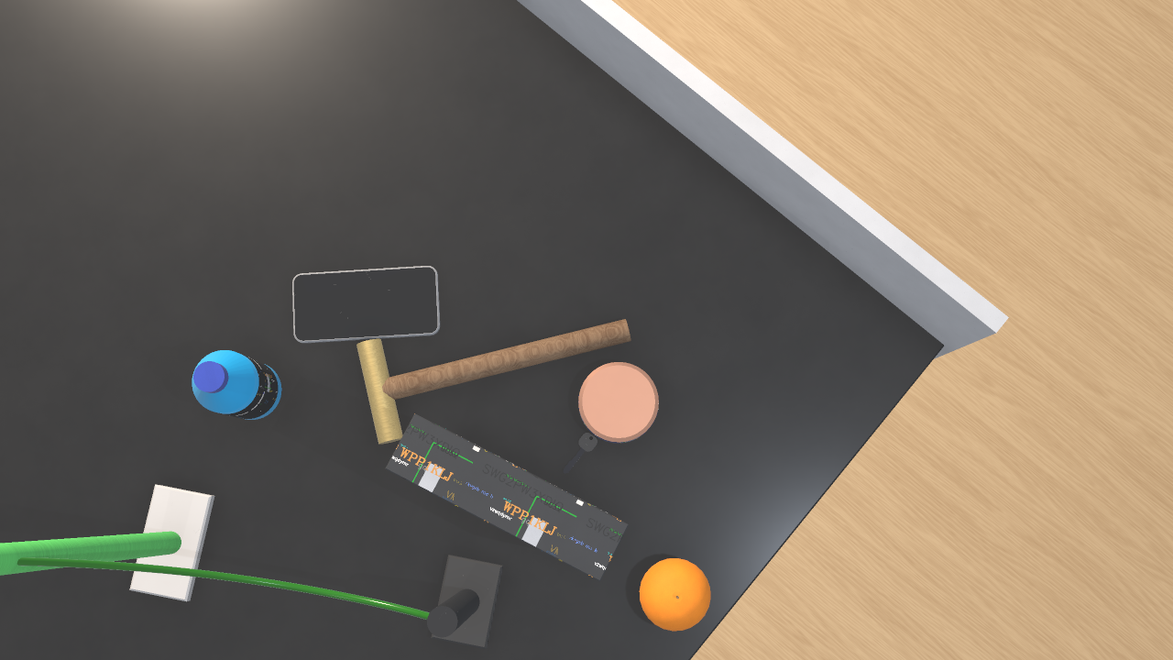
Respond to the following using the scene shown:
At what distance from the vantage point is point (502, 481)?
99.6 centimetres

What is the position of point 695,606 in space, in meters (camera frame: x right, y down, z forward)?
(0.109, 0.278, 1.217)

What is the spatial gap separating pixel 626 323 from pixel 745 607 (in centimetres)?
93.2

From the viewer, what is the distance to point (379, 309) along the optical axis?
1316 mm

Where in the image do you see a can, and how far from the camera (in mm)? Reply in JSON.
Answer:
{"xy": [618, 402], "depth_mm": 1274}

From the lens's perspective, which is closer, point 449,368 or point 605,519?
point 605,519

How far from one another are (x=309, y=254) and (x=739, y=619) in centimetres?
108.7

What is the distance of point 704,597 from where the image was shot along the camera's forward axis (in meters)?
1.224

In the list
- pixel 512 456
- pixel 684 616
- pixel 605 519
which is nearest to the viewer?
pixel 605 519

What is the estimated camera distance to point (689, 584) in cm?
121.8

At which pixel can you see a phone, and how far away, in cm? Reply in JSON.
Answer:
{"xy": [366, 304], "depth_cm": 131.7}

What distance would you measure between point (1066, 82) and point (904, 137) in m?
0.313

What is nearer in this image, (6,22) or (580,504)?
(580,504)

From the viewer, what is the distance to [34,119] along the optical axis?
1357mm

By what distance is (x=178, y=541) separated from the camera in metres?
1.266

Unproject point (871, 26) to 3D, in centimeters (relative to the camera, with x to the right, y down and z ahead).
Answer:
(52.0, -55.5, 220.7)

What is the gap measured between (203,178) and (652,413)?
564 mm

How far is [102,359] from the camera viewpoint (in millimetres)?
1318

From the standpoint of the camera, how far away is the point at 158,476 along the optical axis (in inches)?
51.19
